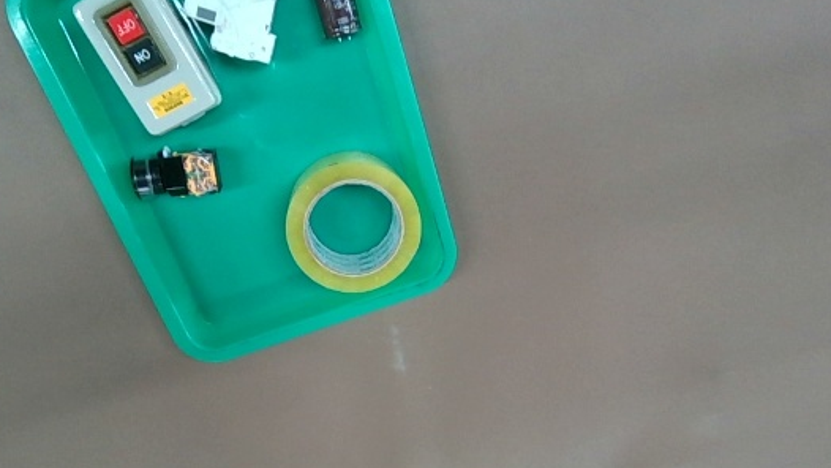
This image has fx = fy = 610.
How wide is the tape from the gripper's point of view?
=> 11.5 cm wide.
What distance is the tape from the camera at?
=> Roughly 52.2 cm from the viewpoint.
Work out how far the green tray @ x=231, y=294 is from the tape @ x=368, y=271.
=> Around 13.1 cm, point to point.
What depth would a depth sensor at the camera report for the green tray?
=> Depth: 55.5 cm.
